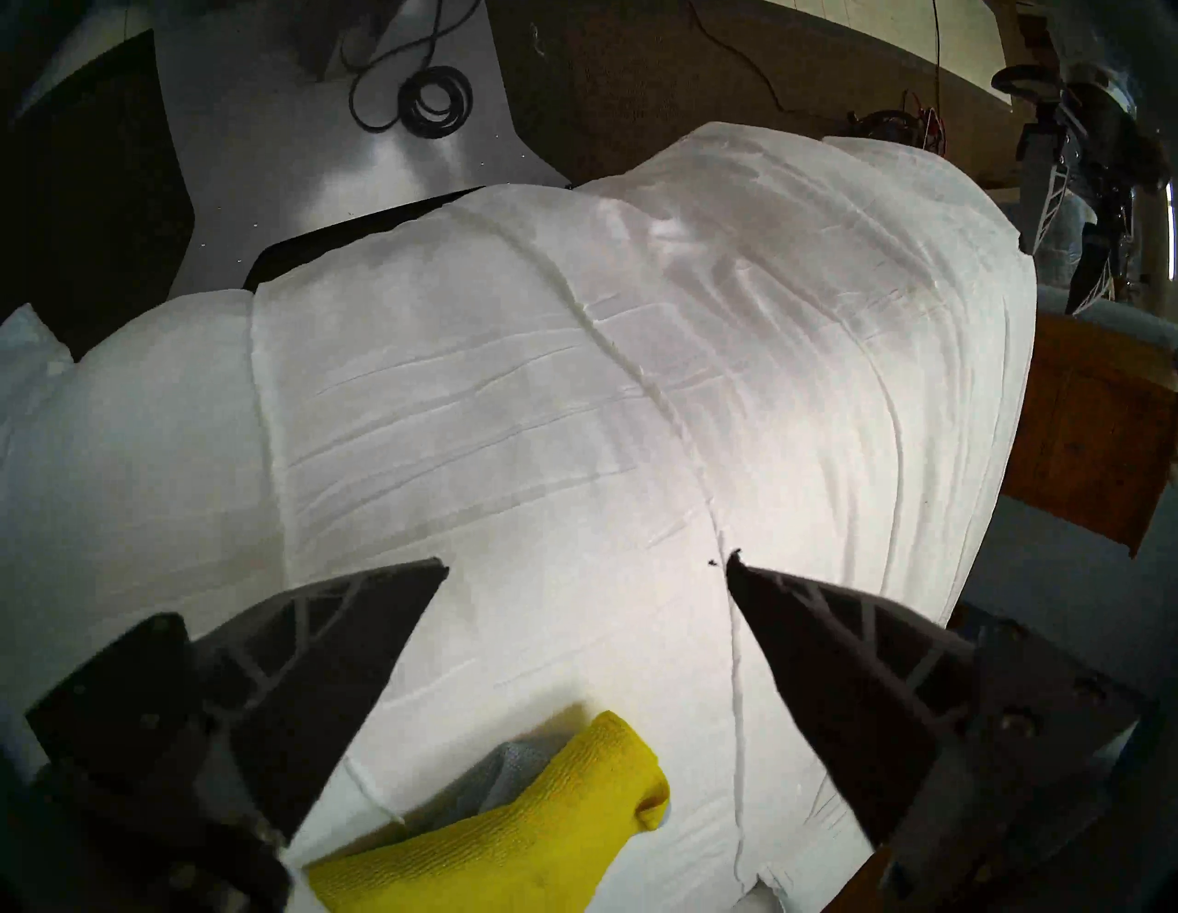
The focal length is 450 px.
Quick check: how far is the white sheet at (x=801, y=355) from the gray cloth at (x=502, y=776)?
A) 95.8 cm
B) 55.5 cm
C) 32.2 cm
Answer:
C)
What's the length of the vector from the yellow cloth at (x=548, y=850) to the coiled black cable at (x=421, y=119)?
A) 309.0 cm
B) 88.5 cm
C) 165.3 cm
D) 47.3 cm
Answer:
B)
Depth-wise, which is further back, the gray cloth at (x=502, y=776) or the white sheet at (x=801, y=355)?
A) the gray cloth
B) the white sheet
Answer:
B)
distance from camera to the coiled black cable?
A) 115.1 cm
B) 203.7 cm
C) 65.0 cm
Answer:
C)
